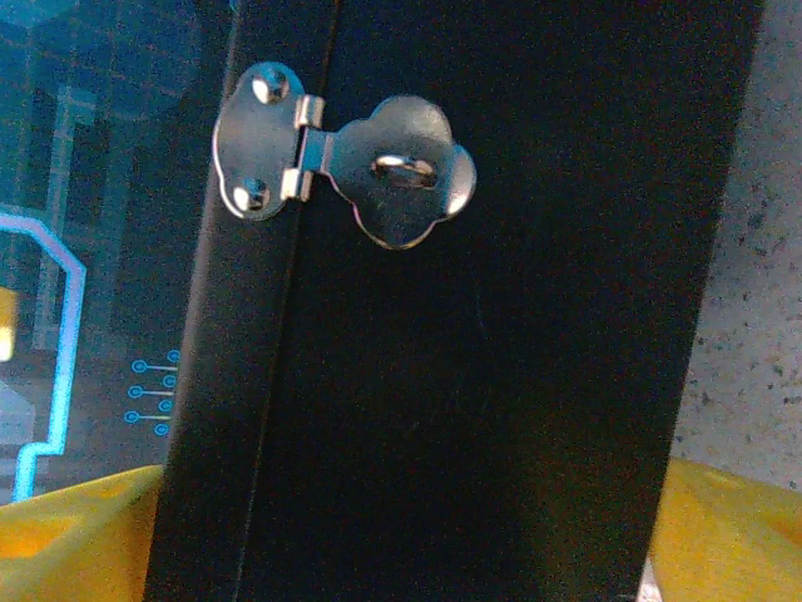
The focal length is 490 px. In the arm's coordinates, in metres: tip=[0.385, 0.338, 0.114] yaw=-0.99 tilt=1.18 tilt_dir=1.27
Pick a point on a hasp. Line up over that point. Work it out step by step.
Hasp: pixel (365, 169)
Where the gripper would land: (410, 488)
Offset right in the image ≈ 0.027 m, after correcting for the viewing angle (in raw pixels, the point is left of the landing spot)
Offset up in the image ≈ 0.045 m
Image right, in the arm's axes = (cos(yaw), sin(yaw)) = (cos(-0.99), sin(-0.99)) = (0.549, -0.836)
Image up, in the arm's axes = (-sin(yaw), cos(yaw)) = (0.836, 0.549)
Move = offset right × image right + offset up × image up = 0.027 × (0.549, -0.836) + 0.045 × (0.836, 0.549) = (0.052, 0.002) m
Goal = tip + move = (0.385, 0.338) + (0.052, 0.002) = (0.437, 0.340) m
Length of the move = √(0.052² + 0.002²) = 0.052 m
Lined up to begin with (within 0.02 m)? 0.052 ≥ 0.02, so no
